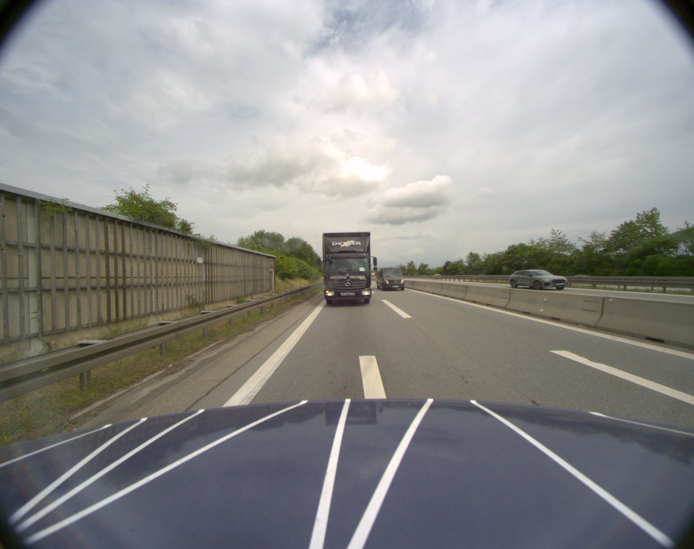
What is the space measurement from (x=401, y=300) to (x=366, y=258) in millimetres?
4361

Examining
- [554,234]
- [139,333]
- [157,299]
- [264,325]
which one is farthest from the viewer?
[554,234]

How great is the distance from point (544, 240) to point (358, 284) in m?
68.6

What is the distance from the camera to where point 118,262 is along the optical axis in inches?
228

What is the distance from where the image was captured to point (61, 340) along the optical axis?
181 inches

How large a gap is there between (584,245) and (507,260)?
16.2 metres

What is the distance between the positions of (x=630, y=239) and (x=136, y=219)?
63.3 m

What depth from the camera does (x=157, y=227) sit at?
23.2ft

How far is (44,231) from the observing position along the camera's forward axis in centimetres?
440

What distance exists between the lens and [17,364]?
403 centimetres

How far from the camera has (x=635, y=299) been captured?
496 inches

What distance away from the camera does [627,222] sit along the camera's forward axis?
41.4 metres

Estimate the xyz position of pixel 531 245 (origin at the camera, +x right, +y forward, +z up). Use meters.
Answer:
(50.59, 67.17, 8.68)

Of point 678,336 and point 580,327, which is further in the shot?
point 580,327

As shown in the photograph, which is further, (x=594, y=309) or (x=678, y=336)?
(x=594, y=309)

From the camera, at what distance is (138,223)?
245 inches

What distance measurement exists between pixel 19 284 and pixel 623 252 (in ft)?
211

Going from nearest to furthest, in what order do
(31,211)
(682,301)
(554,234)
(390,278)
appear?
(31,211)
(682,301)
(390,278)
(554,234)

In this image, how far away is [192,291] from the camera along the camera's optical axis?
855 centimetres

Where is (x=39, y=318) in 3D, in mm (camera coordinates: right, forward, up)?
(-5511, 4353, -729)

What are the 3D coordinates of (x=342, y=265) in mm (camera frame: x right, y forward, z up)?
(-302, 12872, 624)

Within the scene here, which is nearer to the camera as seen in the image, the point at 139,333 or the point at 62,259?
the point at 62,259

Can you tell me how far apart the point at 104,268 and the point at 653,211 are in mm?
66430
